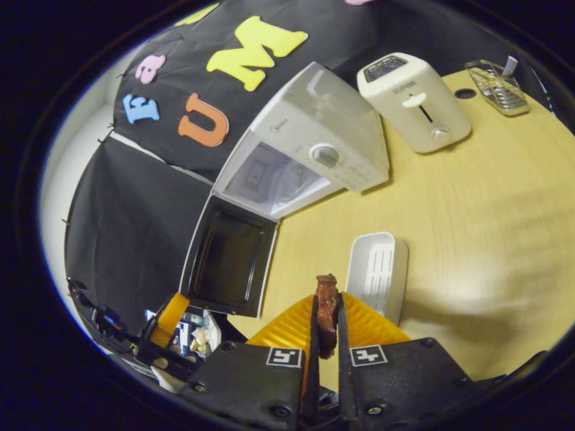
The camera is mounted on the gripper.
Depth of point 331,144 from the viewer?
26.5 cm.
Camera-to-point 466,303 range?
13.2 cm.
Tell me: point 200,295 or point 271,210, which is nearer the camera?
Point 200,295.
